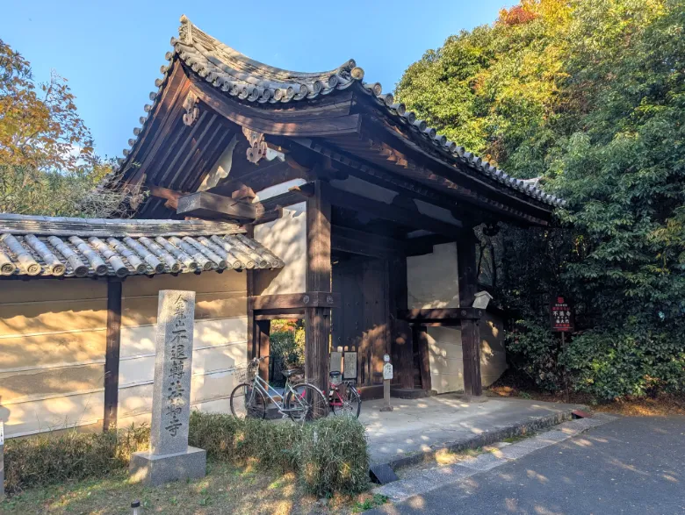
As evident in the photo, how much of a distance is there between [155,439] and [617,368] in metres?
8.23

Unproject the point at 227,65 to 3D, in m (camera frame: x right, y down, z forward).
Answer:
(-1.69, -2.84, 6.94)

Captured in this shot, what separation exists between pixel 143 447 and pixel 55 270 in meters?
2.33

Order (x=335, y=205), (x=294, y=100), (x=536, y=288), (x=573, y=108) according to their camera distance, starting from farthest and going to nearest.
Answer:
(x=573, y=108)
(x=536, y=288)
(x=335, y=205)
(x=294, y=100)

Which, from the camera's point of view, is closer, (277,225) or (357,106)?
(357,106)

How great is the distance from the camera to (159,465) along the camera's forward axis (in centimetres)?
477

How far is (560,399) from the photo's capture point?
9977 millimetres

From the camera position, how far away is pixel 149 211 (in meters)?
9.55

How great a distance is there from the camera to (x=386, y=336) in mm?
10078

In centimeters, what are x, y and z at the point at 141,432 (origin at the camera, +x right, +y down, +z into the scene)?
(-246, 214, 576)

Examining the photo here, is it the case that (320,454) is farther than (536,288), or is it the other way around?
(536,288)

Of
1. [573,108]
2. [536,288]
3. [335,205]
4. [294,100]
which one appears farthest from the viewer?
[573,108]

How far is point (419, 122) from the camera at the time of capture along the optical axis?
5.93 metres

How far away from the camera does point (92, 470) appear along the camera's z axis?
16.8 feet

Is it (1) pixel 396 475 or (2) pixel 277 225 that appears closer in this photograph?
(1) pixel 396 475

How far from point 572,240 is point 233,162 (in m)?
7.25

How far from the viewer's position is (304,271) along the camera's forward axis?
665 cm

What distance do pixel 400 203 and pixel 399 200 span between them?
66mm

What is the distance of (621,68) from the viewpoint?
1201cm

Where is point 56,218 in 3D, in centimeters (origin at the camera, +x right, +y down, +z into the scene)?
(-371, -50, 610)

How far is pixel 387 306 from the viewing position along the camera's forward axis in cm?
1012

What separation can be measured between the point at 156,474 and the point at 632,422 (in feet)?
24.9

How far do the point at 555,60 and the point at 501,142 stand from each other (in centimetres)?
321
